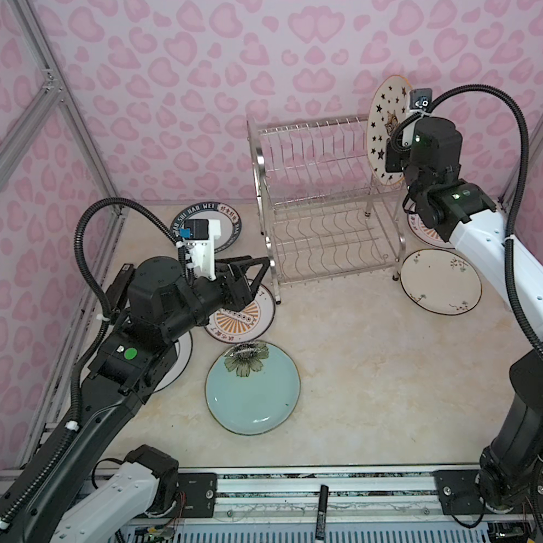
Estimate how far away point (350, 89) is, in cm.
98.9
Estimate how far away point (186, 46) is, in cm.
92.1
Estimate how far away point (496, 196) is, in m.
1.260
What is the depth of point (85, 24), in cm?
87.8
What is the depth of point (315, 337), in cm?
95.6
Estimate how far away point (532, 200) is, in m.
1.154
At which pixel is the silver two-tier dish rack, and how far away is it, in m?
(328, 210), 1.139 m
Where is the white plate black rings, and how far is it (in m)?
(184, 346), 0.931 m
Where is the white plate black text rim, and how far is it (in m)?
(230, 221), 1.172 m
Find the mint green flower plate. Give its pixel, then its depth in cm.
(251, 388), 85.9 cm
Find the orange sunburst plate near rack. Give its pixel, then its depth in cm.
(227, 325), 96.7 cm
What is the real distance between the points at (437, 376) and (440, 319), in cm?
14.6
